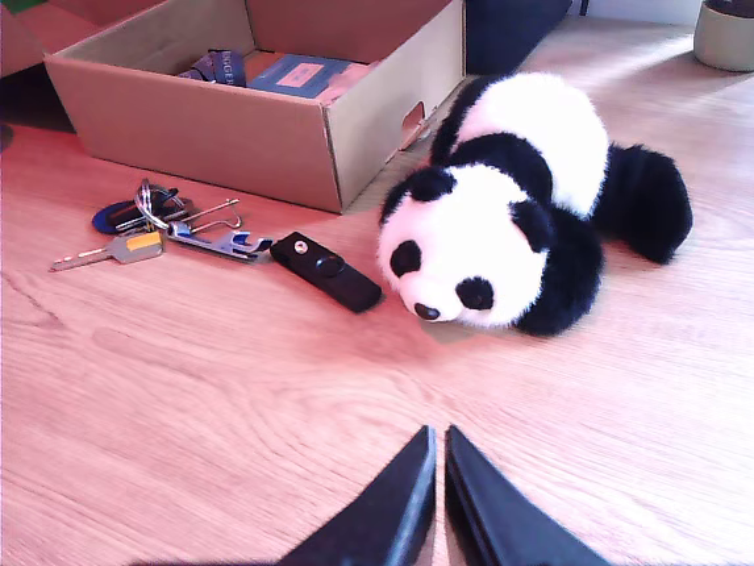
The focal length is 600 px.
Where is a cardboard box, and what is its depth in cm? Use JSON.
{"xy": [305, 152], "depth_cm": 33.5}
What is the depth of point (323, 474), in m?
0.235
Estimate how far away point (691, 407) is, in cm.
25.1
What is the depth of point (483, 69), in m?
0.499
